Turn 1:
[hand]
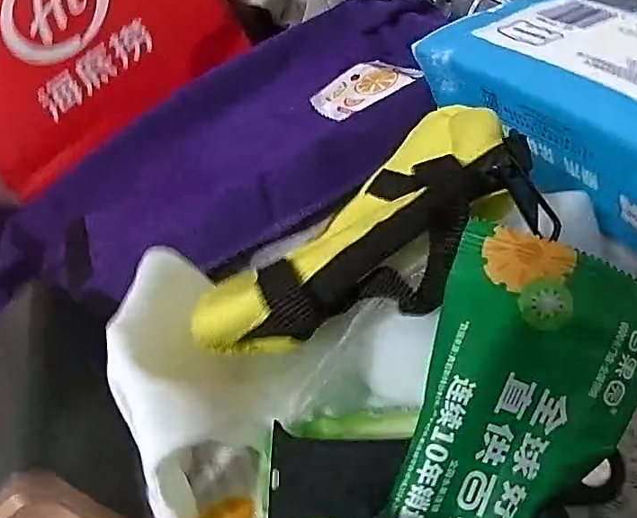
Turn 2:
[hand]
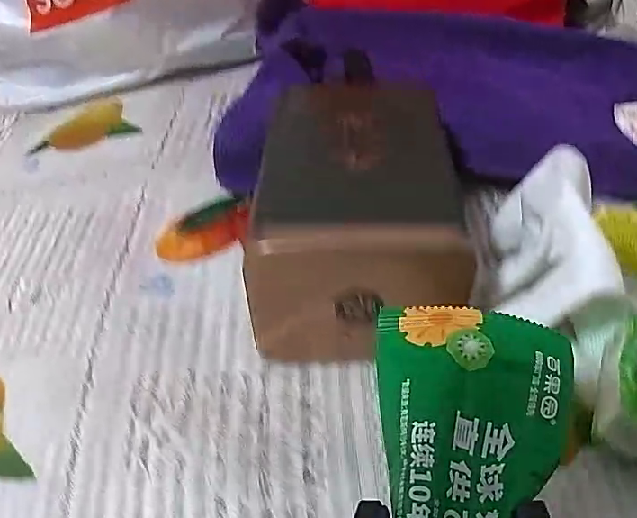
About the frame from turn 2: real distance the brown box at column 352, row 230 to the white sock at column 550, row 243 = 7.6 cm
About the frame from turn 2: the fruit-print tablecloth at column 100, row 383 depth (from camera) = 21.9 cm
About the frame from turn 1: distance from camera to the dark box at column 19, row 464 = 15.1 cm
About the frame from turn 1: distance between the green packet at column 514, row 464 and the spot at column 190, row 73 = 40.1 cm
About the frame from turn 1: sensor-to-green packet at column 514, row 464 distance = 10.4 cm
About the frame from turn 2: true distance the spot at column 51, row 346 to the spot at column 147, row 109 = 21.1 cm
